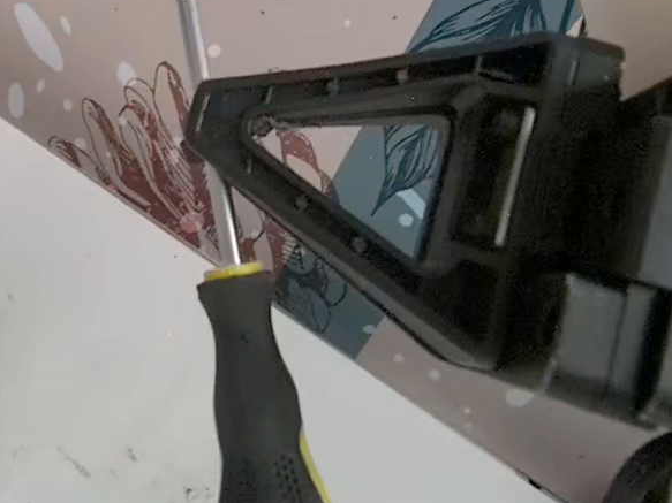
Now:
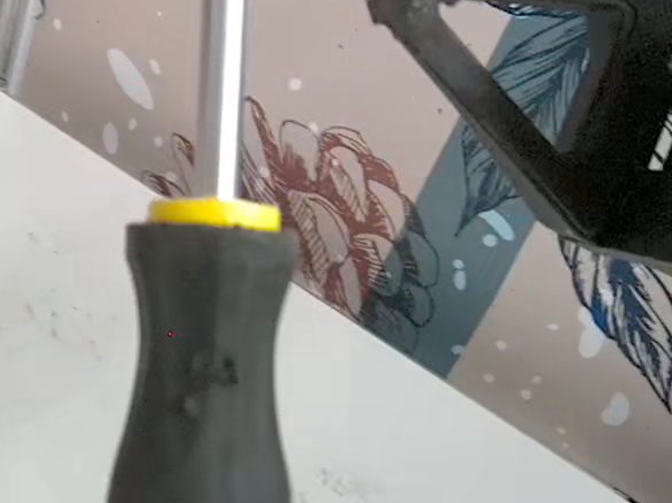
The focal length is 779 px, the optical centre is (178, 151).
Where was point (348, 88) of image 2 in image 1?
[271, 57]
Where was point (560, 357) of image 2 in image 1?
hidden
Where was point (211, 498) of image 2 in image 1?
moved
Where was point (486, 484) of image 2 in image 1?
[395, 471]
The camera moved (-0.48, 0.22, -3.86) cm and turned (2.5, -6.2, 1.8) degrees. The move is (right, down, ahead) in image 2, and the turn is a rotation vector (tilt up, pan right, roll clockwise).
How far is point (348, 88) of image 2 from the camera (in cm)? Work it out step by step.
Match in image 1: (271, 57)
Lens distortion: small
With the camera's turn undone = (271, 57) rotated by (-2.5, 6.2, -1.8) degrees = (355, 86)
Parallax in x = 355 − 348 = 7 px, too small to triangulate
Depth ≈ 62.9 cm
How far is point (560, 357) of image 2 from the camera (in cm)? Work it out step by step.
Match in image 1: hidden, so can't triangulate
Depth ≈ 60.6 cm
